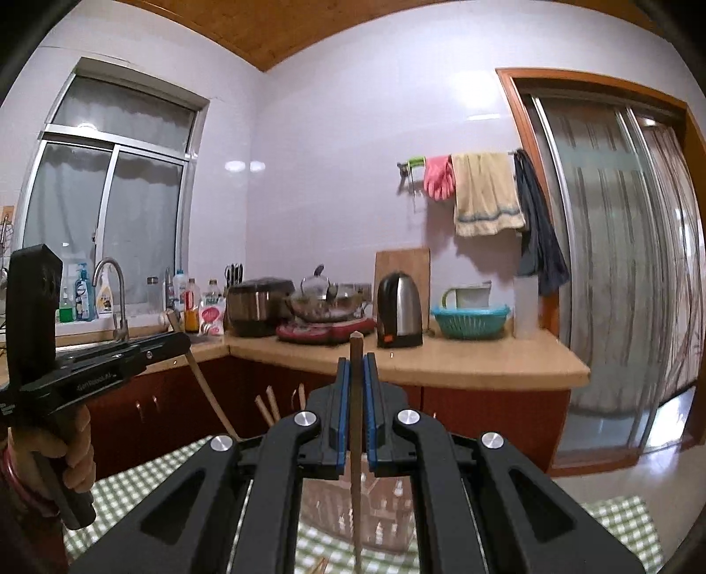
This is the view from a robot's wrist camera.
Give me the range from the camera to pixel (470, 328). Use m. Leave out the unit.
0.829
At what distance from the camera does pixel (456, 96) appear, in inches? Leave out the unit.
39.9
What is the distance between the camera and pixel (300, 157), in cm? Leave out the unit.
146.4
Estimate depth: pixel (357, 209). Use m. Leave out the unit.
1.304
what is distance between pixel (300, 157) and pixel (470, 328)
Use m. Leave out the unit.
1.343
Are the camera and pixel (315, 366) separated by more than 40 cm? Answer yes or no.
yes
